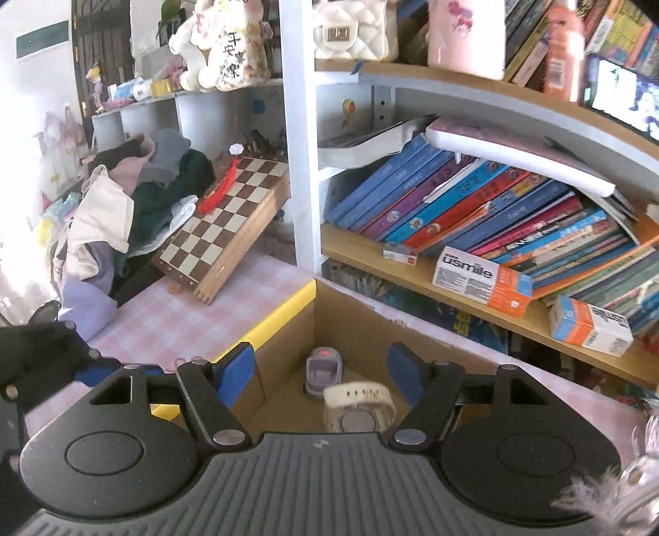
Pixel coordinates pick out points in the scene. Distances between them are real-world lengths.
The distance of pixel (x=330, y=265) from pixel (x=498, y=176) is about 318 millimeters.
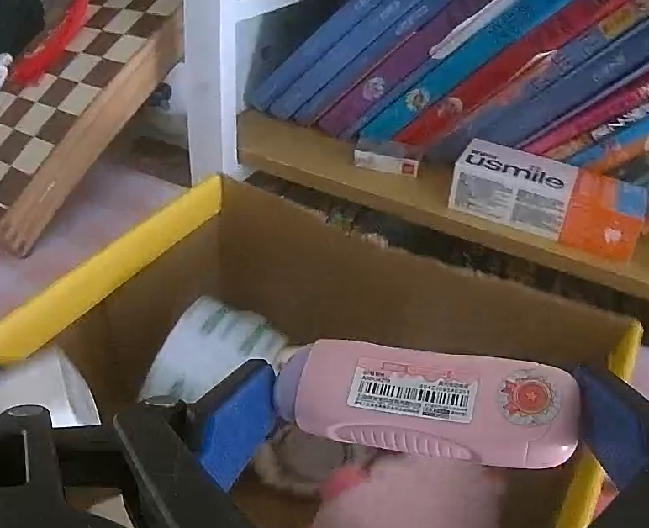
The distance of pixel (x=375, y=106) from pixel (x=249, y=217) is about 219 millimeters.
